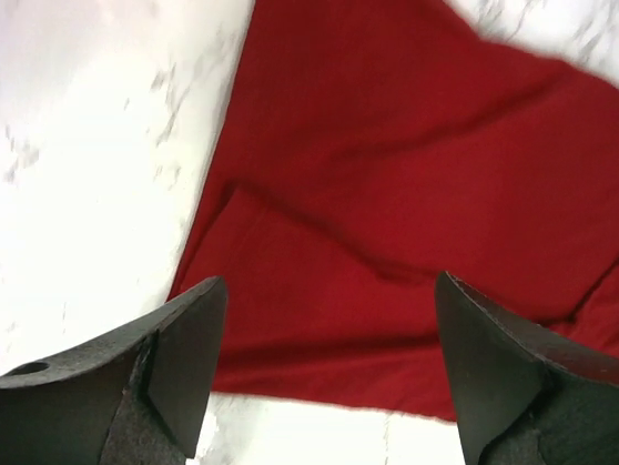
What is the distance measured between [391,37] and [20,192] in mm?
248

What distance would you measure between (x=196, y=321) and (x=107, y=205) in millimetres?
186

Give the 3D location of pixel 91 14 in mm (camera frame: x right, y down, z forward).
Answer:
(-118, -118, 241)

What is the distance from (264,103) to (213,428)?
0.824 feet

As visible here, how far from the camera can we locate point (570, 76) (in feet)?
1.101

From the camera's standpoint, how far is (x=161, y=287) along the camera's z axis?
299 mm

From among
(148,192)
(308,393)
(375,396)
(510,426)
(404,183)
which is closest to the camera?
(510,426)

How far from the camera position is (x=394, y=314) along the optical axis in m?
0.353

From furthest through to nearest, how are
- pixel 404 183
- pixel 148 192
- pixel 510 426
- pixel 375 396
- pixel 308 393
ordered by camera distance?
pixel 375 396 → pixel 308 393 → pixel 404 183 → pixel 148 192 → pixel 510 426

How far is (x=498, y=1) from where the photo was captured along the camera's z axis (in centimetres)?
30.7

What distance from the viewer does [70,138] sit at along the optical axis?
25.6 centimetres

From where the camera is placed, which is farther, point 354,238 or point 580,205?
point 580,205

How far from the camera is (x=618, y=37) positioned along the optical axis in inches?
13.70

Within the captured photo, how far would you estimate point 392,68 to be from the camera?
0.294 metres

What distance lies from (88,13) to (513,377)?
268 millimetres

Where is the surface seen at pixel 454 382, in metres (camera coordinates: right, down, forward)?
(0.042, 0.044, 0.124)

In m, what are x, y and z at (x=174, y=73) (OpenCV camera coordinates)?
(-0.080, -0.094, 0.261)

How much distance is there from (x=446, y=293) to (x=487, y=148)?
239mm

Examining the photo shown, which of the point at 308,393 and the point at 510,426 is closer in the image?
the point at 510,426

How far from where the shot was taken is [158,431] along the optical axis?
9.4 cm

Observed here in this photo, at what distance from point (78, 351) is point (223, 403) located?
0.277m

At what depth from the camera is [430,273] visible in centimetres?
35.6
